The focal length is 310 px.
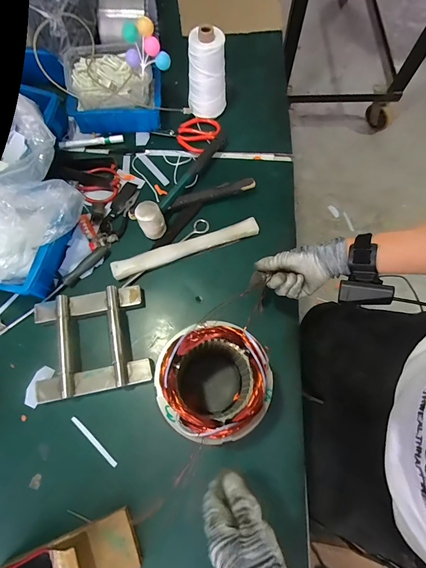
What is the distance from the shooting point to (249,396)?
15.78 inches

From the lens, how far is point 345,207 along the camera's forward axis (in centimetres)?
143.6

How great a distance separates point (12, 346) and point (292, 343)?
0.51 meters

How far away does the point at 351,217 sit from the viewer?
4.647 feet

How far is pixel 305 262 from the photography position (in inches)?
18.29

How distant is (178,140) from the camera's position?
0.69 meters

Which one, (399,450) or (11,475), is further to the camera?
(11,475)

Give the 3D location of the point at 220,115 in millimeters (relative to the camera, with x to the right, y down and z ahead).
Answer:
(18, -382, 703)

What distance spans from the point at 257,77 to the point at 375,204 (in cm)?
100.9

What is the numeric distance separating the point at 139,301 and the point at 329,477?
0.42 metres

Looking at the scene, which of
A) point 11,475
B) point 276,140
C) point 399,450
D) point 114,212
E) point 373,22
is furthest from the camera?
point 373,22

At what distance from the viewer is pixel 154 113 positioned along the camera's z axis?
670mm

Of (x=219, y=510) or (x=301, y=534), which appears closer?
(x=219, y=510)

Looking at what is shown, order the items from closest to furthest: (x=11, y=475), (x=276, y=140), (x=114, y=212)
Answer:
(x=11, y=475) → (x=114, y=212) → (x=276, y=140)

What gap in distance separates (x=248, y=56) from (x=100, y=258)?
558mm

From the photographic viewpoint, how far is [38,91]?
0.60 meters

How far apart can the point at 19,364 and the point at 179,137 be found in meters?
0.56

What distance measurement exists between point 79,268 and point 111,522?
0.42m

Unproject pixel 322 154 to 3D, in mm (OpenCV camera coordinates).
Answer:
(534, -629, 1506)

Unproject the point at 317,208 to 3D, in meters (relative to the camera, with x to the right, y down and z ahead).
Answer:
(0.489, -0.351, 1.445)

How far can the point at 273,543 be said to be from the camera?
0.914 feet

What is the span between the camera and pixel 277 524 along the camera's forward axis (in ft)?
1.54

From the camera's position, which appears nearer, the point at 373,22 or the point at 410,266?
the point at 410,266
